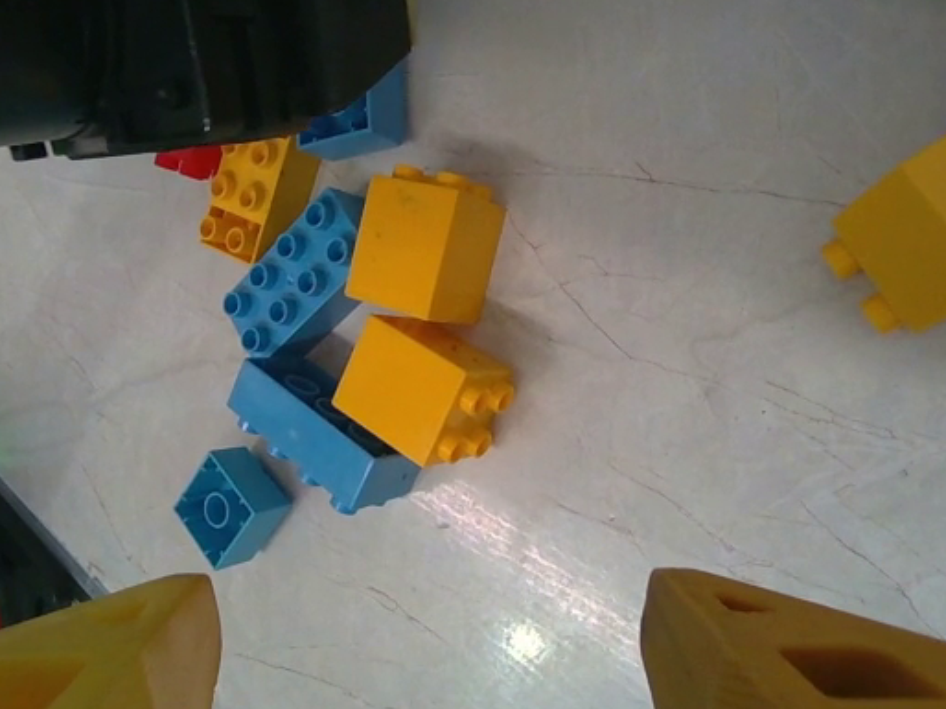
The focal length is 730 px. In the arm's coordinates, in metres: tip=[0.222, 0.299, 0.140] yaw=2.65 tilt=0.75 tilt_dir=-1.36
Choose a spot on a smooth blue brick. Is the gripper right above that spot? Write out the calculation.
Smooth blue brick: at (230, 507)
Where the gripper would land: (663, 495)
Offset right in the image ≈ -0.150 m
Offset up in the image ≈ -0.010 m
Image right, in the arm's axes = (cos(yaw), sin(yaw)) = (cos(2.65), sin(2.65)) = (-0.882, 0.472)
Image up, in the arm's axes = (-sin(yaw), cos(yaw)) = (-0.472, -0.882)
Move = offset right × image right + offset up × image up = -0.150 × (-0.882, 0.472) + (-0.010) × (-0.472, -0.882) = (0.137, -0.062) m
Goal = tip + move = (0.222, 0.299) + (0.137, -0.062) = (0.359, 0.237) m
Distance to move = √(0.137² + (-0.062)²) = 0.150 m
Lined up (within 0.02 m)? 0.150 ≥ 0.02, so no
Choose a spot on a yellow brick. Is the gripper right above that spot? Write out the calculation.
Yellow brick: at (431, 231)
Where the gripper would land: (663, 495)
Offset right in the image ≈ -0.055 m
Offset up in the image ≈ 0.076 m
Image right, in the arm's axes = (cos(yaw), sin(yaw)) = (cos(2.65), sin(2.65)) = (-0.882, 0.472)
Image up, in the arm's axes = (-sin(yaw), cos(yaw)) = (-0.472, -0.882)
Move = offset right × image right + offset up × image up = -0.055 × (-0.882, 0.472) + 0.076 × (-0.472, -0.882) = (0.013, -0.093) m
Goal = tip + move = (0.222, 0.299) + (0.013, -0.093) = (0.235, 0.206) m
Distance to move = √(0.013² + (-0.093)²) = 0.094 m
Lined up (within 0.02 m)? 0.094 ≥ 0.02, so no
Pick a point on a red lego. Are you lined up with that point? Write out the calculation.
Red lego: at (197, 162)
Where the gripper would land: (663, 495)
Offset right in the image ≈ -0.158 m
Offset up in the image ≈ 0.117 m
Image right, in the arm's axes = (cos(yaw), sin(yaw)) = (cos(2.65), sin(2.65)) = (-0.882, 0.472)
Image up, in the arm's axes = (-sin(yaw), cos(yaw)) = (-0.472, -0.882)
Move = offset right × image right + offset up × image up = -0.158 × (-0.882, 0.472) + 0.117 × (-0.472, -0.882) = (0.084, -0.178) m
Goal = tip + move = (0.222, 0.299) + (0.084, -0.178) = (0.306, 0.121) m
Distance to move = √(0.084² + (-0.178)²) = 0.197 m
Lined up (within 0.02 m)? 0.197 ≥ 0.02, so no
